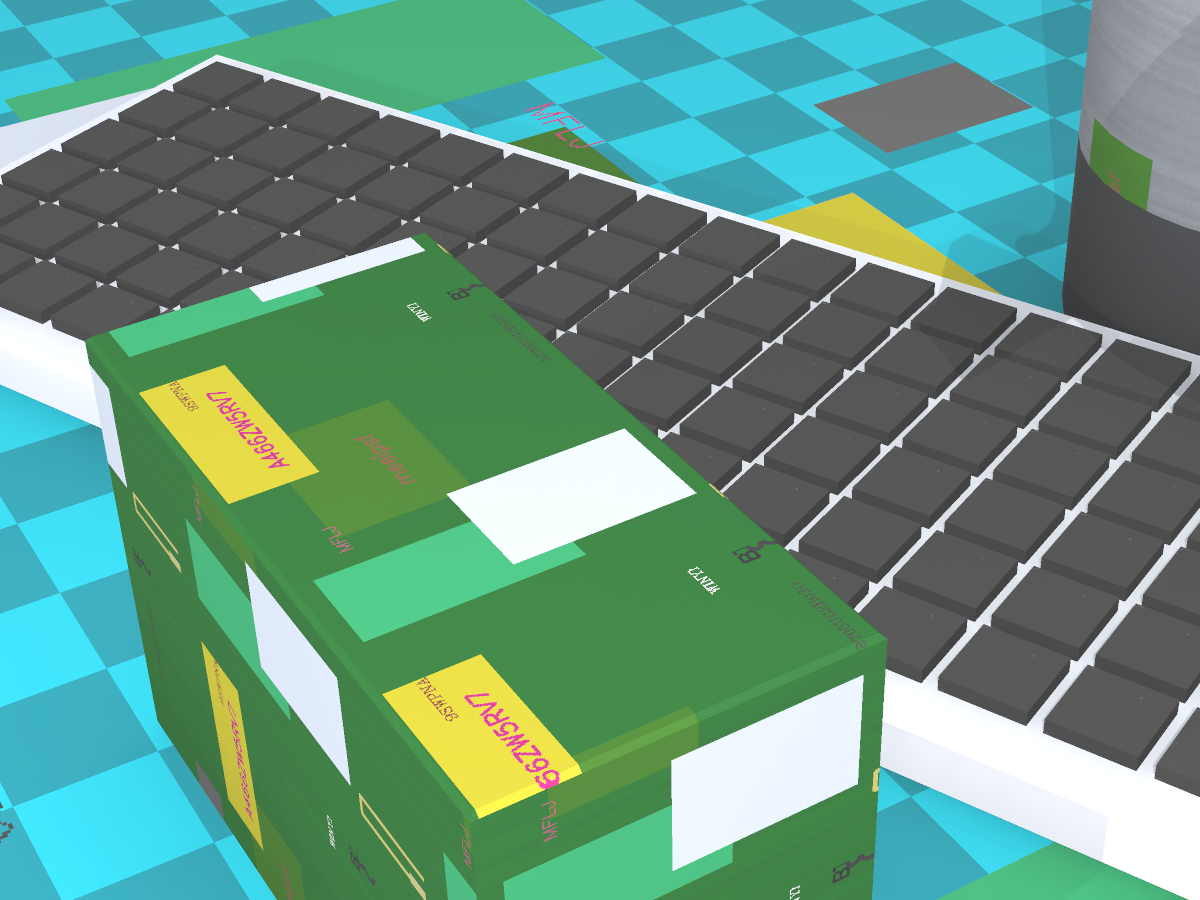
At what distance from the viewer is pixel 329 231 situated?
490 millimetres

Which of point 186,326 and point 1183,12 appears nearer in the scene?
point 186,326

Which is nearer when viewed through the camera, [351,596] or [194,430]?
[351,596]

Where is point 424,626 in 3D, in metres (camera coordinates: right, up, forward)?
(-0.022, -0.022, 0.278)

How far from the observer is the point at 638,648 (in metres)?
0.274

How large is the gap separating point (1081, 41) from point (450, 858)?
40.2 cm

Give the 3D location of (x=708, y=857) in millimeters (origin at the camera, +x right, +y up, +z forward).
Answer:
(14, -51, 278)

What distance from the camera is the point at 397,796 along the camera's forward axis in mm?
272

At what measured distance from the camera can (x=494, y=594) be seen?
0.929 feet

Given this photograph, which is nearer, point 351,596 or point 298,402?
point 351,596

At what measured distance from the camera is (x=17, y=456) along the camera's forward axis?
0.452 m

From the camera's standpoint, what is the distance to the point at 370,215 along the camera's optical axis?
0.495m

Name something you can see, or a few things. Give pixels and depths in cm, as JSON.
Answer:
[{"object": "box", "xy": [471, 610], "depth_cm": 28.1}]

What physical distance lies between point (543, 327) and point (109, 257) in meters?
0.101

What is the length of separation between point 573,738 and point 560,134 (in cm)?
32.3

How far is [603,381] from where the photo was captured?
43.9 centimetres

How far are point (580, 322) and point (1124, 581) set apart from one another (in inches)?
5.11

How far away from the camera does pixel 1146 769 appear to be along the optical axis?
0.347 metres
